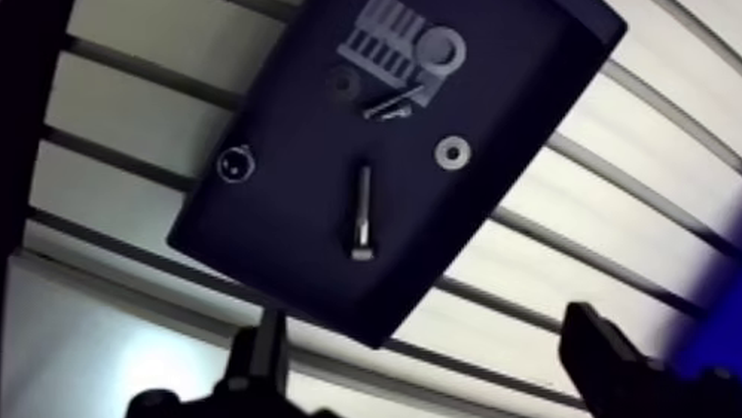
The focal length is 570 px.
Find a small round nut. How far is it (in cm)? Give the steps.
Position in the image: (237, 161)
Edge pixels: (217, 174), (253, 156)
Apparent size = √((253 - 217)² + (174 - 156)²) = 40 px
Real size ≈ 1.9 cm
Distance from the camera = focal length · real size / apparent size = 570 · 1.9 / 40 = 27.1 cm
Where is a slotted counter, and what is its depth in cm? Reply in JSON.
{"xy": [549, 238], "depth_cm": 31.5}
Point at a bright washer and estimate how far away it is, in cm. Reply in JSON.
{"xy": [451, 150], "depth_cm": 27.5}
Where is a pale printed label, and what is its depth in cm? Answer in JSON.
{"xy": [387, 33], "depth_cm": 24.6}
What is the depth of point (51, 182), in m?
0.283
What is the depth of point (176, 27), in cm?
24.8
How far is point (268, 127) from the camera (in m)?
0.267
